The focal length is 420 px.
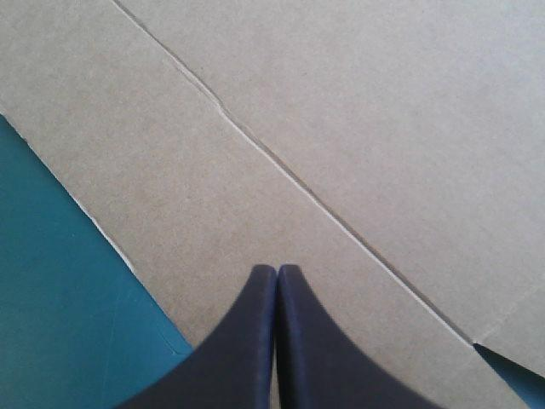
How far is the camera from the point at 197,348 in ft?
0.252

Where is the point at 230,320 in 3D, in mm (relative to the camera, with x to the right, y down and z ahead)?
(-9, 28, 87)

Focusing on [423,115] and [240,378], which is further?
[423,115]

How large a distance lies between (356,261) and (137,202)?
121 millimetres

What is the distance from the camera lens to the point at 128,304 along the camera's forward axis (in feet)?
0.709

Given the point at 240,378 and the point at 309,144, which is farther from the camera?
the point at 309,144

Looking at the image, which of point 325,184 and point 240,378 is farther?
point 325,184

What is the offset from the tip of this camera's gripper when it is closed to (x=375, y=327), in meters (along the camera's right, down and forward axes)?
(0.047, 0.035, 0.077)

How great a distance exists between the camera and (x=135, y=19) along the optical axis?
0.275m

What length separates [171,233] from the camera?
0.225 metres

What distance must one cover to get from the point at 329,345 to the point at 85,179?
200mm

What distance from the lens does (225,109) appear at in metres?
0.246

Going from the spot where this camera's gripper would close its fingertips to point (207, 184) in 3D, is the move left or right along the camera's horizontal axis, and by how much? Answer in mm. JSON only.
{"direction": "left", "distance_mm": 37}

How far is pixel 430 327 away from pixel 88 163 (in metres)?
0.200

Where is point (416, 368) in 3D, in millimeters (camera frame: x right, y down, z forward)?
(66, 83, 192)

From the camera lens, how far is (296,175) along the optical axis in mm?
229

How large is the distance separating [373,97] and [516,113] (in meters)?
0.076

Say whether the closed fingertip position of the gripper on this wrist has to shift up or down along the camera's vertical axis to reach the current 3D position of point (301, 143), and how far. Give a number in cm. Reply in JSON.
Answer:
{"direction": "up", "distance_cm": 5.5}

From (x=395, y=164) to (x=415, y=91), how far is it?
4.6cm

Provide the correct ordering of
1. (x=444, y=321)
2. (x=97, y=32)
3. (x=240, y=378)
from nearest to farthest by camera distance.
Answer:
(x=240, y=378) → (x=444, y=321) → (x=97, y=32)

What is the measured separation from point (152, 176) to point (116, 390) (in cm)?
10.9

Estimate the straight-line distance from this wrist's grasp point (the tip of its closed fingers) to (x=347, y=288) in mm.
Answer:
93

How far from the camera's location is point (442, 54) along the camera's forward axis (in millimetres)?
245

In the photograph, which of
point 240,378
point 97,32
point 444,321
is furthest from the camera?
point 97,32

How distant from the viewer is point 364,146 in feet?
0.757

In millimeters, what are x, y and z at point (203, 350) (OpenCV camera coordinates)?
(-12, 30, 76)

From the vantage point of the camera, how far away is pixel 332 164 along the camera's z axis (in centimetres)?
22.9
